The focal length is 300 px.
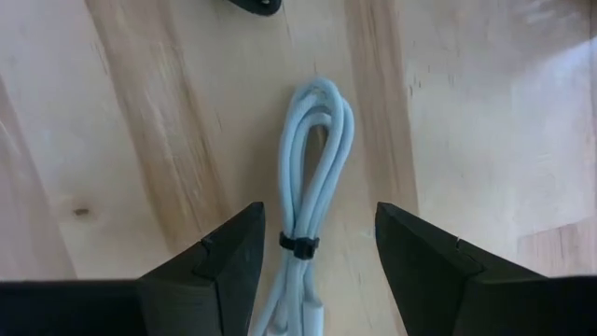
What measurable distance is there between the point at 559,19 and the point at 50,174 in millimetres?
194

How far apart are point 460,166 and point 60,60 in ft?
0.481

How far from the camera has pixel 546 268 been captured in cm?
13.8

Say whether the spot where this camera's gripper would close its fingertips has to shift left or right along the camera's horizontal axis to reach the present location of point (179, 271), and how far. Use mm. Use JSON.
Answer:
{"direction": "left", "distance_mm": 34}

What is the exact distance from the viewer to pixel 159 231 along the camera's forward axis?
0.359 feet

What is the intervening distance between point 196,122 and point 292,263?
5.9 centimetres

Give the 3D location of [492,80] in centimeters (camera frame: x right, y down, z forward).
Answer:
(7.6, -3.3, 11.6)

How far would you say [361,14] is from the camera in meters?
0.105

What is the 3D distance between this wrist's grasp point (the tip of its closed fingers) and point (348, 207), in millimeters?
13

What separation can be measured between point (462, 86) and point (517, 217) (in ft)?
0.211

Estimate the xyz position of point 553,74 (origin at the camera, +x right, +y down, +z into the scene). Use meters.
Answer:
(0.103, -0.037, 0.120)

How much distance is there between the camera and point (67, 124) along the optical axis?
9.9 cm

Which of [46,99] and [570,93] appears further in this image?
[570,93]

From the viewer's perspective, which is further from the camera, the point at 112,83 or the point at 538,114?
the point at 538,114

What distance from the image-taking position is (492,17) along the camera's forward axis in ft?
0.367

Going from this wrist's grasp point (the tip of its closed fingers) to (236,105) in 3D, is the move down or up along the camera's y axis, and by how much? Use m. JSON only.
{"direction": "up", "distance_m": 0.040}

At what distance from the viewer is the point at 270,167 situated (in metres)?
0.111

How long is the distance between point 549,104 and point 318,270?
4.54 inches

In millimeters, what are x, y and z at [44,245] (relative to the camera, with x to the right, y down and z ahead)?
(-88, 27, 104)

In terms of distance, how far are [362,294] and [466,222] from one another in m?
0.053

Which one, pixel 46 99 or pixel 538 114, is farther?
pixel 538 114

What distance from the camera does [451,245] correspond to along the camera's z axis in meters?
0.074

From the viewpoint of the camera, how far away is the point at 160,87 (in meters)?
0.101

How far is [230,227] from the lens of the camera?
0.272ft

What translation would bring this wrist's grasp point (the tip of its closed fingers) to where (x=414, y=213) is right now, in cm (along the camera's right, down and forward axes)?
(3.7, 0.0, 1.4)
